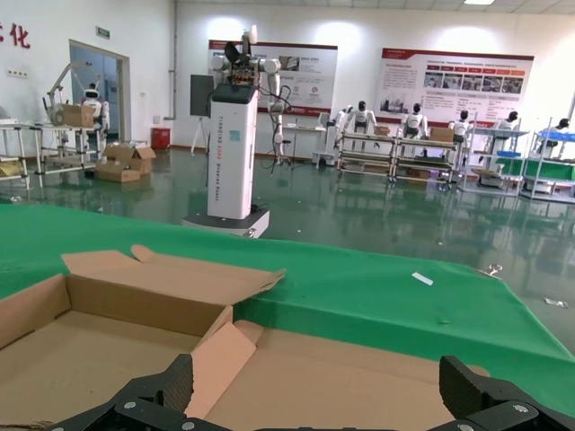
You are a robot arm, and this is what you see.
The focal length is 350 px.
<question>Which one is more distant from the lens: pixel <57, 137> or the lid at <360, 378>?
(a) pixel <57, 137>
(b) the lid at <360, 378></question>
<answer>(a)</answer>
<question>Pixel <155, 380> closer than 0.28m to the lens?
(a) No
(b) Yes</question>
<answer>(b)</answer>
<question>What's the range from the camera to pixel <348, 356>?
(a) 0.21m
(b) 0.45m</question>
<answer>(b)</answer>
